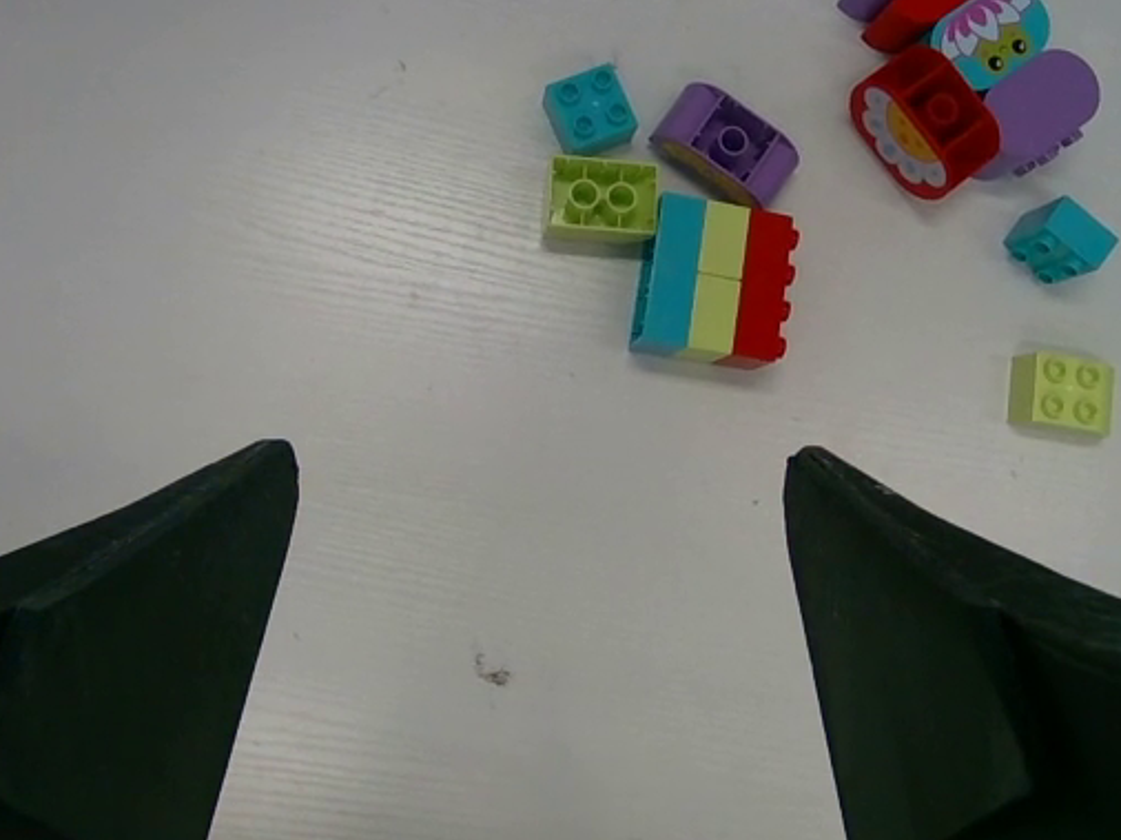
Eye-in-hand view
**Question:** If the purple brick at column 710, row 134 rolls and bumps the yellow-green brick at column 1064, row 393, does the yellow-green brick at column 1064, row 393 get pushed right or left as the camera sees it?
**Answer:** right

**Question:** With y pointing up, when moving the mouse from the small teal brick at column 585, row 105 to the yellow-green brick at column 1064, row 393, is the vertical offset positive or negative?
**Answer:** negative

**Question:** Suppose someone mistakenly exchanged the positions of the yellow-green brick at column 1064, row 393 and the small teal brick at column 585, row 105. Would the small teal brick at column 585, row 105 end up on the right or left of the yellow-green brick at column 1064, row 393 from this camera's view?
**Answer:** right

